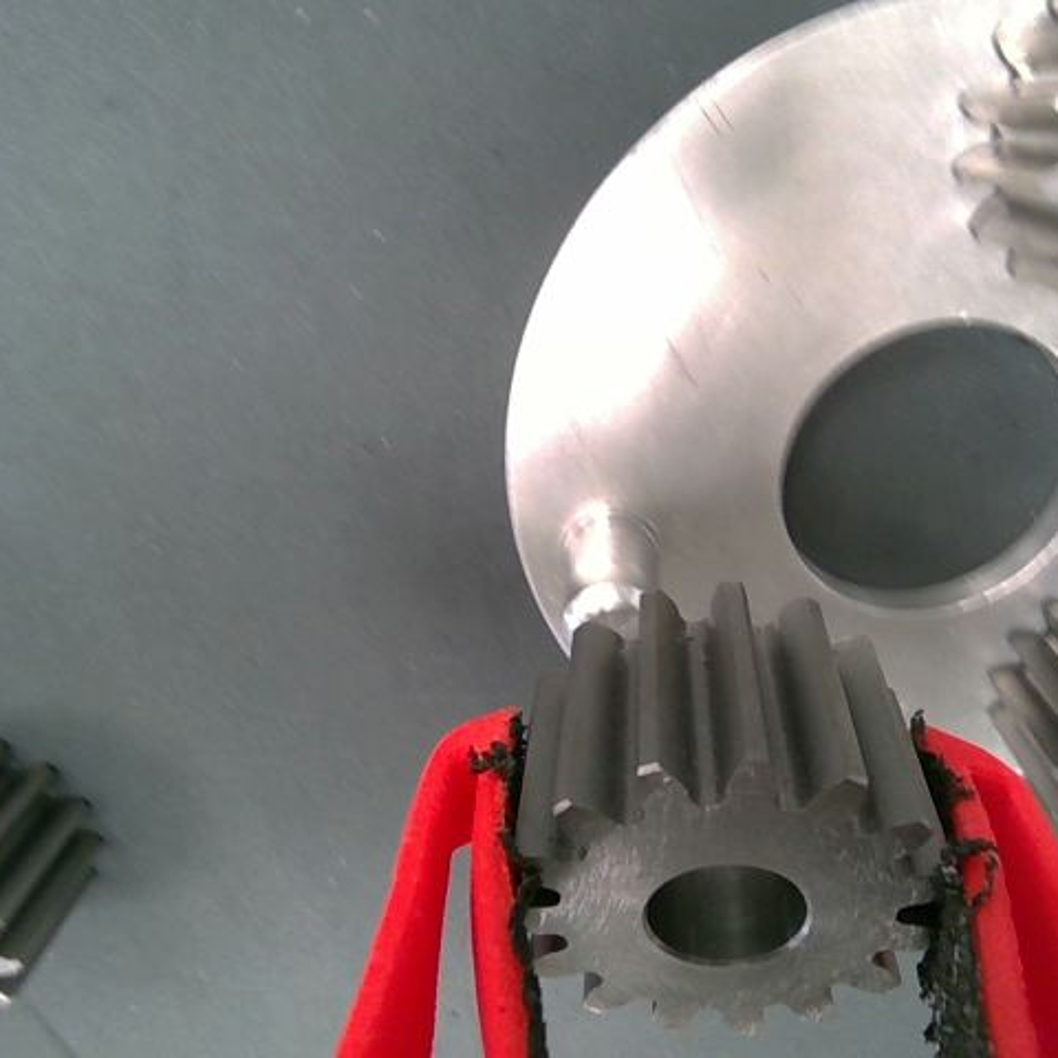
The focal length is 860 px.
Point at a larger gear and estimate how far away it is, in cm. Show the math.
Location: (730, 821)
Edges: (525, 782), (938, 836)
Size in the image = √((938 − 525)² + (836 − 782)²) = 417 px
Physical size ≈ 3.7 cm
Distance = focal length × physical size / size in the image = 860 × 3.7 / 417 = 7.6 cm
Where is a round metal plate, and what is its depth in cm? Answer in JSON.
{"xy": [779, 232], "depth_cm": 11.9}
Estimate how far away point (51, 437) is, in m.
0.14
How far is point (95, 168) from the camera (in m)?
0.12
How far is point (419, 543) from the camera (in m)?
0.15
